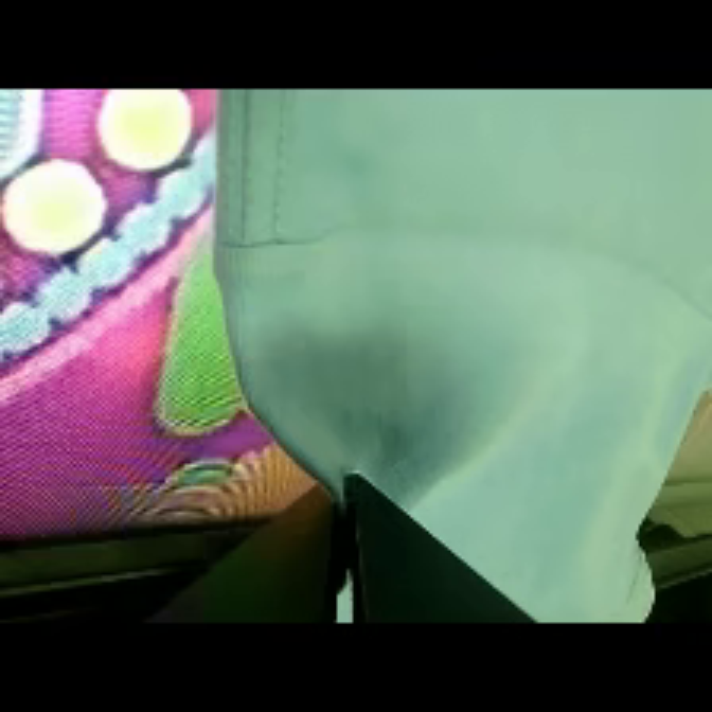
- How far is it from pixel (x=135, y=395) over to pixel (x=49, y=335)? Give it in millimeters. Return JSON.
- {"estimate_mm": 24}
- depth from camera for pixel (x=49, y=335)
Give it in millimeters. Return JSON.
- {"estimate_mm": 137}
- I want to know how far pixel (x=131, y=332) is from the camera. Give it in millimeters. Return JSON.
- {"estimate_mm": 146}
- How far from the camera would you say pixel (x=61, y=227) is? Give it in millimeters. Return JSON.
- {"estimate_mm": 127}
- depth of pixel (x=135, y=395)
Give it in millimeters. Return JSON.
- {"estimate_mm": 155}
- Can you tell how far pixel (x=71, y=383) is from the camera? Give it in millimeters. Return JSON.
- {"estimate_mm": 146}
